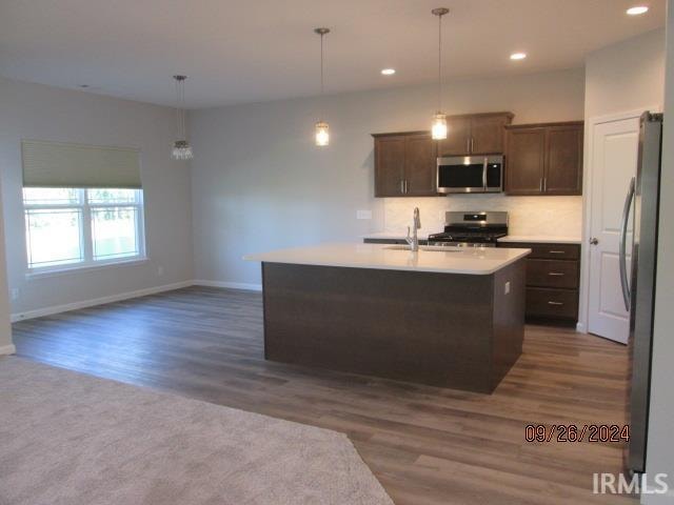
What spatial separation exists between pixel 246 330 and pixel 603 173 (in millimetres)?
3726

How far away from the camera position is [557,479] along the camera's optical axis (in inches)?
104

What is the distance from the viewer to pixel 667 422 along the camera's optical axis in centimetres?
234

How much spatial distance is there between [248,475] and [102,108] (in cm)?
581

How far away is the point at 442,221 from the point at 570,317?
1.85 metres

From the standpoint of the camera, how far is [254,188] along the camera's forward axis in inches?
311

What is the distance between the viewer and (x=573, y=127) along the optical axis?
5617mm

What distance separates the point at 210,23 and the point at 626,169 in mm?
3721

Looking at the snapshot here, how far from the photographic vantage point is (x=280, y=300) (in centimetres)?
441

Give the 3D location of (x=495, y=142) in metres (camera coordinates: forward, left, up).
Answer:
(5.97, -1.71, 1.19)

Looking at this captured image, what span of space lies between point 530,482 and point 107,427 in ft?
7.79

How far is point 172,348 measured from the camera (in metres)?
4.96

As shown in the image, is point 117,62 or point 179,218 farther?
point 179,218

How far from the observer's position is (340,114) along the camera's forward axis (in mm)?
7152

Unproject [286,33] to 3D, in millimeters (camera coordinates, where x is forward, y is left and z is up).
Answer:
(4480, 406, 1783)

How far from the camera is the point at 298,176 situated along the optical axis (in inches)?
297

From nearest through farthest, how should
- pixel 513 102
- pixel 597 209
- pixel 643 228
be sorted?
pixel 643 228
pixel 597 209
pixel 513 102

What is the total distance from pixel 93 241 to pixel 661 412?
21.6 feet

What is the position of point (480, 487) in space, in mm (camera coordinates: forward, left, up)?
(2566, -669, -1095)

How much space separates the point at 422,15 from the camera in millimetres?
4078

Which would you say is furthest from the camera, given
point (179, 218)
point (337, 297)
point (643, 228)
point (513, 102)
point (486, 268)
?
point (179, 218)

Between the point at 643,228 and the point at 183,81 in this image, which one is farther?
the point at 183,81

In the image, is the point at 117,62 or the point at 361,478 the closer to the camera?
the point at 361,478
